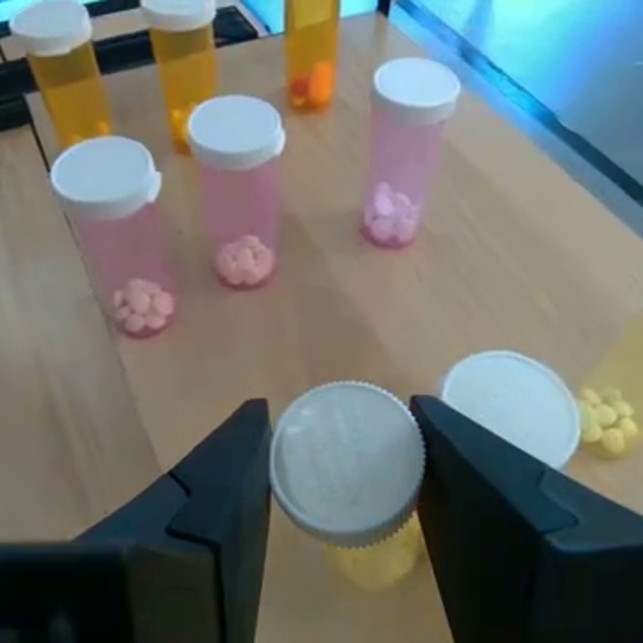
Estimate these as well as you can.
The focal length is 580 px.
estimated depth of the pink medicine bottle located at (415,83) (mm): 174
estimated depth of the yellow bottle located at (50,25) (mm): 195
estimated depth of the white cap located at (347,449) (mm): 94
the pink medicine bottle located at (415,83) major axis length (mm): 65
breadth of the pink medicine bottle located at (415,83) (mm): 23
